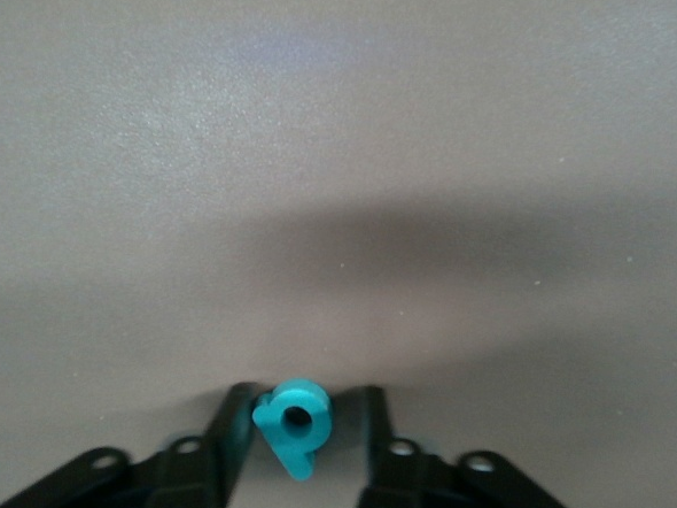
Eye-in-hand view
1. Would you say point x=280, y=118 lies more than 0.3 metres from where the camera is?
no
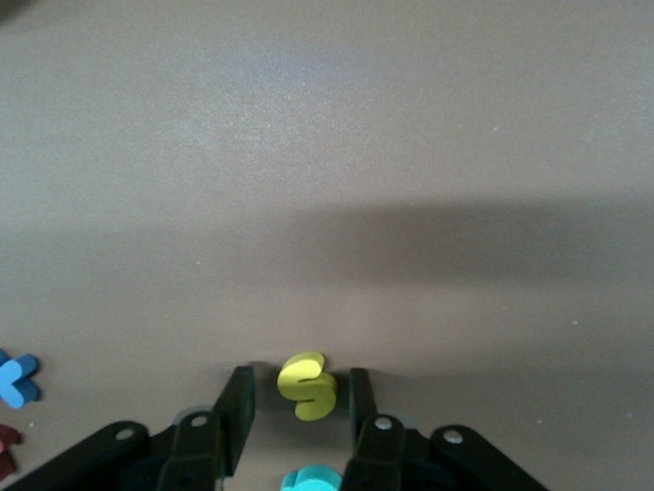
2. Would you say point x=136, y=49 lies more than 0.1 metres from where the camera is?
yes
